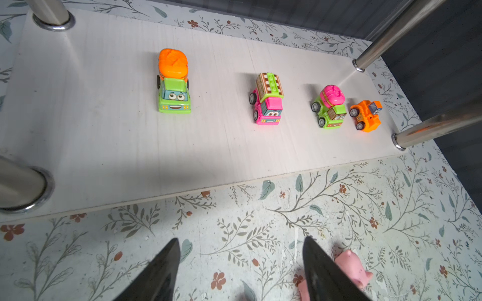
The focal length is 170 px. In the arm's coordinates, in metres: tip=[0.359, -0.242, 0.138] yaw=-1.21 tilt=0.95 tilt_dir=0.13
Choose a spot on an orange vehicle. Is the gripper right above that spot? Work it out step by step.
Orange vehicle: at (365, 111)
Spot straight below the gripper: (206, 243)
Error right in the picture ≈ 0.211 m
Error up in the picture ≈ 0.166 m
Picture right, in the arm's axes = (cos(yaw), sin(yaw)) = (cos(-1.21), sin(-1.21)) = (0.353, -0.936)
Picture up, in the arm's axes = (-sin(yaw), cos(yaw)) = (0.936, 0.353)
Move = error right · picture right + error up · picture up = 0.211 · (0.353, -0.936) + 0.166 · (0.936, 0.353) = (0.230, -0.139) m
New position = tip + move = (0.359, -0.242) + (0.230, -0.139) = (0.589, -0.381) m
Distance to move = √(0.230² + (-0.139)²) = 0.269 m
Lined up (within 0.02 m)? 0.269 ≥ 0.02, so no
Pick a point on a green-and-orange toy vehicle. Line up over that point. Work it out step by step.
Green-and-orange toy vehicle: at (173, 83)
Spot straight below the gripper: (206, 243)
Error right in the picture ≈ -0.055 m
Error up in the picture ≈ 0.121 m
Picture right, in the arm's axes = (cos(yaw), sin(yaw)) = (cos(-1.21), sin(-1.21)) = (0.353, -0.936)
Picture up, in the arm's axes = (-sin(yaw), cos(yaw)) = (0.936, 0.353)
Move = error right · picture right + error up · picture up = -0.055 · (0.353, -0.936) + 0.121 · (0.936, 0.353) = (0.094, 0.094) m
New position = tip + move = (0.359, -0.242) + (0.094, 0.094) = (0.453, -0.148) m
Distance to move = √(0.094² + 0.094²) = 0.133 m
Lined up to begin with (within 0.02 m)? 0.133 ≥ 0.02, so no
